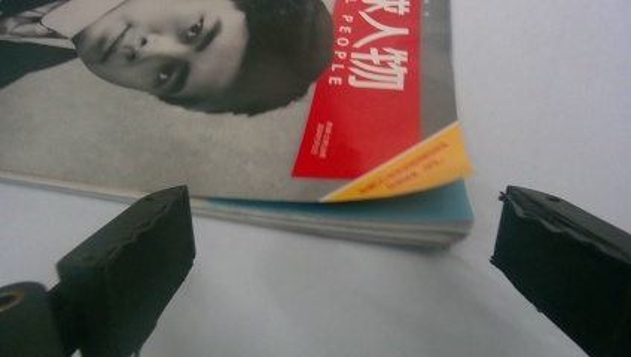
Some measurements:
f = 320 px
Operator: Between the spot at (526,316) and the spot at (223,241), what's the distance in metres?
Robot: About 0.11 m
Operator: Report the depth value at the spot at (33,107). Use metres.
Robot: About 0.16 m
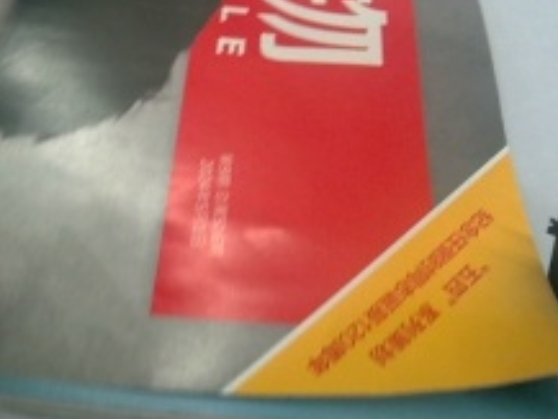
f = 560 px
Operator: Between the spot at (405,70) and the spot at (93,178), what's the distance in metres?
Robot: About 0.06 m
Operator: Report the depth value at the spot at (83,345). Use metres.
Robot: About 0.08 m
